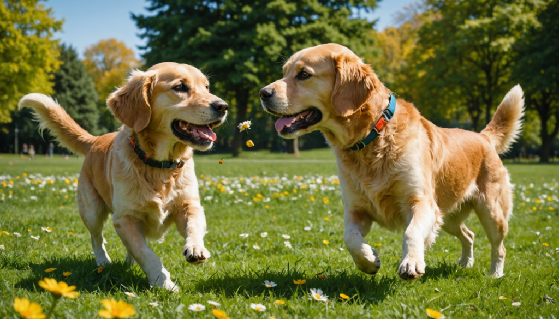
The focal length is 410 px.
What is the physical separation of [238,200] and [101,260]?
3296 mm

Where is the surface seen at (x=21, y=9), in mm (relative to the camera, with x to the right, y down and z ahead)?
(-15482, -9011, 24594)

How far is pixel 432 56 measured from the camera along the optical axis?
31547mm

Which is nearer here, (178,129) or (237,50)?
(178,129)

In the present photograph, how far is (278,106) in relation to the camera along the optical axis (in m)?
3.62

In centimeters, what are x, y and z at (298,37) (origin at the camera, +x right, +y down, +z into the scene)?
(124, -780, 2612)

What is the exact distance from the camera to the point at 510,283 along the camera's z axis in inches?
128

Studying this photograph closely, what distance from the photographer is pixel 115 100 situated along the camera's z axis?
3863 mm

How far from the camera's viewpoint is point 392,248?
186 inches

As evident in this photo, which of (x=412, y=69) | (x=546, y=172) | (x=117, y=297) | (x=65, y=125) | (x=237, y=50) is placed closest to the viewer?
(x=117, y=297)

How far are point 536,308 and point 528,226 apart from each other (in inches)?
157

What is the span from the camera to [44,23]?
24.7 meters

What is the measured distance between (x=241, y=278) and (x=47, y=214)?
4.16 meters

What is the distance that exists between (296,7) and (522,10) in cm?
1605

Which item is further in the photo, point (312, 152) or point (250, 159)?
point (312, 152)

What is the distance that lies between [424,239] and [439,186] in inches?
34.8

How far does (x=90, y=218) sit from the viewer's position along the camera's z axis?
421 cm

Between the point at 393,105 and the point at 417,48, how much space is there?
3242 centimetres

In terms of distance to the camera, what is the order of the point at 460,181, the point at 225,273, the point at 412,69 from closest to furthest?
the point at 225,273, the point at 460,181, the point at 412,69

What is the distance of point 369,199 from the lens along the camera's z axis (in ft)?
11.6

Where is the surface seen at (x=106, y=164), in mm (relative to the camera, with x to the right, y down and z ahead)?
(-1745, 49, 4125)

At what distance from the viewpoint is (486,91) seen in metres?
30.5

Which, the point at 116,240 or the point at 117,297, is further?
the point at 116,240
